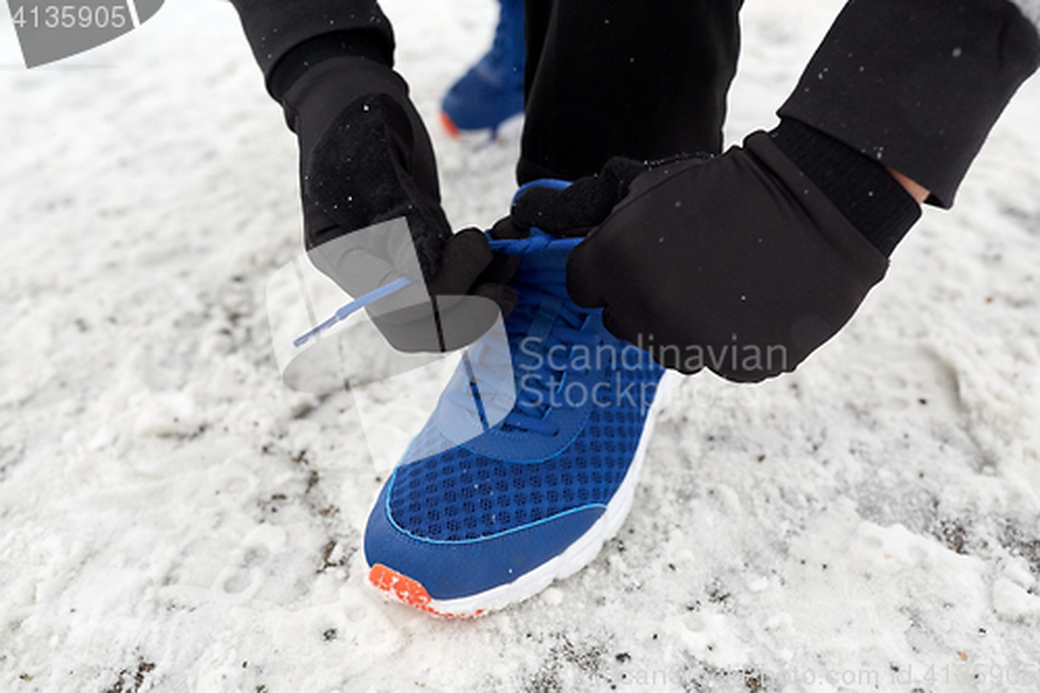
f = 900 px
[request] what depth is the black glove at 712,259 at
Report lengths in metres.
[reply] Approximately 0.325 m.
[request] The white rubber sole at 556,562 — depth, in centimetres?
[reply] Estimated at 40.6 cm.
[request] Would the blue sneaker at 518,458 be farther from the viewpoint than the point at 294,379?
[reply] No.
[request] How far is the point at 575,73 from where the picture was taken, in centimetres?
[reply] Approximately 47.9 cm.
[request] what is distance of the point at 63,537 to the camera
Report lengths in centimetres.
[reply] About 43.0 cm from the camera.
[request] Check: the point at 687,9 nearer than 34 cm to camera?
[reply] No.
